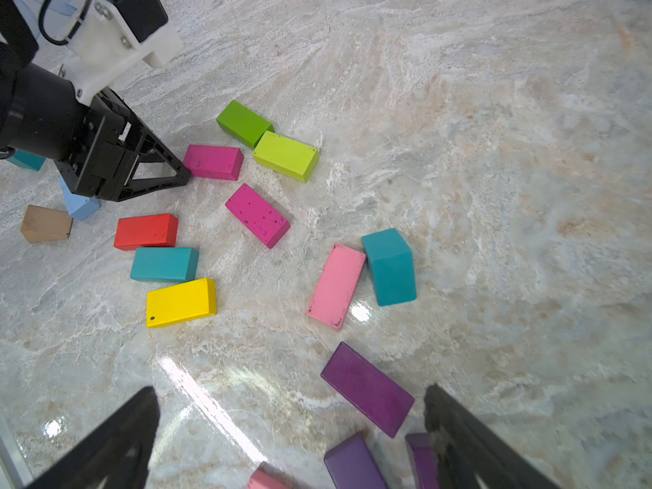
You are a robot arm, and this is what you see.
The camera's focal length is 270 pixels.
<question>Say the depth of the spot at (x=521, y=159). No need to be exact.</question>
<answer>255 millimetres</answer>
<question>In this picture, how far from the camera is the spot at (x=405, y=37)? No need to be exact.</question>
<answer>312 millimetres</answer>
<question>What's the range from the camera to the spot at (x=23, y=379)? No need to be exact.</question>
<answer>233 millimetres</answer>
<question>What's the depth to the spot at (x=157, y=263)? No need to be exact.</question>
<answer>242 millimetres</answer>
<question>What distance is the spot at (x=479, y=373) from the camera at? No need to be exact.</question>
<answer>208 millimetres</answer>
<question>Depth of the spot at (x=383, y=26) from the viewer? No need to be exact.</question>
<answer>321 millimetres</answer>
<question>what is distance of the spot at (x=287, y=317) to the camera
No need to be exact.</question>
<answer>231 millimetres</answer>
